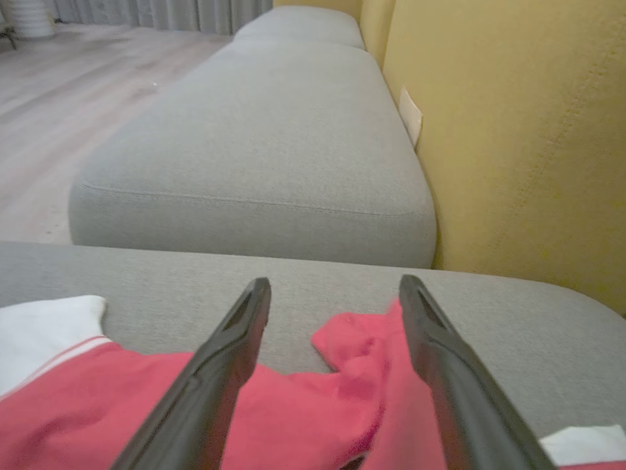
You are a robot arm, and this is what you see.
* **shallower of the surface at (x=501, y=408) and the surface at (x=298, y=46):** surface at (x=501, y=408)
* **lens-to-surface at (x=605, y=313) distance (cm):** 30.7
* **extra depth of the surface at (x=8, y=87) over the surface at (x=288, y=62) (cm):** 78.7
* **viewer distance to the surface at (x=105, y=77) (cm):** 192.6
